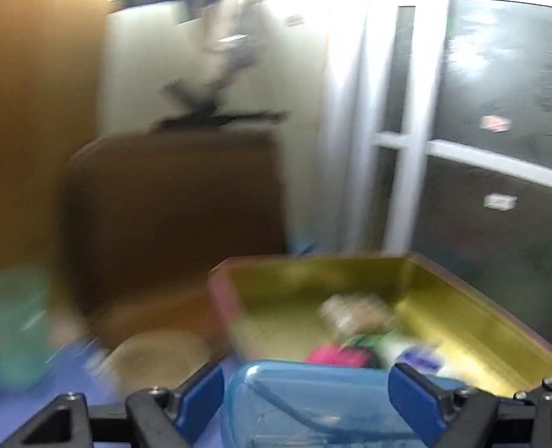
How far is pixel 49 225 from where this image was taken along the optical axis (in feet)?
1.34

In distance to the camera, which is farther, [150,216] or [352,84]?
[352,84]

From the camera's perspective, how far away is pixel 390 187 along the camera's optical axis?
66.4 centimetres

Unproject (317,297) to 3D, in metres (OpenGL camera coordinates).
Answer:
(0.055, -0.099, -0.508)

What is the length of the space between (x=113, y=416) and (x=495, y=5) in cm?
64.4

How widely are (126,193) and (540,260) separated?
557 millimetres

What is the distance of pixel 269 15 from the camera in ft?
1.79

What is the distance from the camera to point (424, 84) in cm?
54.6

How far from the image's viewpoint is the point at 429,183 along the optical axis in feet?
1.88

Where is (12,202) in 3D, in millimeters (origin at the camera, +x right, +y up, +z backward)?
(-303, 37, -367)

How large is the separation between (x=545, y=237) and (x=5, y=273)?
2.297ft

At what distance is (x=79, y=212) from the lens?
0.41 m

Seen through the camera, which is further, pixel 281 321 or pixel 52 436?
pixel 281 321

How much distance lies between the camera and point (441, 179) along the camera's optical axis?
0.56 m

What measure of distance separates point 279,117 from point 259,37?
139 millimetres

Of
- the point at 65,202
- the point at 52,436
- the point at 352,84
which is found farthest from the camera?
the point at 352,84

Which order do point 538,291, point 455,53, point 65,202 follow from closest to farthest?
point 65,202 → point 538,291 → point 455,53

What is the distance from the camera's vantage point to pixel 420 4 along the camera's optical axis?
0.56m

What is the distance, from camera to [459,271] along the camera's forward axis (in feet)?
1.80

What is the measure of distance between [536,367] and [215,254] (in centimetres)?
44.1

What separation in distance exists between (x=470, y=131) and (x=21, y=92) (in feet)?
1.94

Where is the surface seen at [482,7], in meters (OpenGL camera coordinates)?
(0.299, 0.348, -0.462)

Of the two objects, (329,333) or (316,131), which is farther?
(316,131)
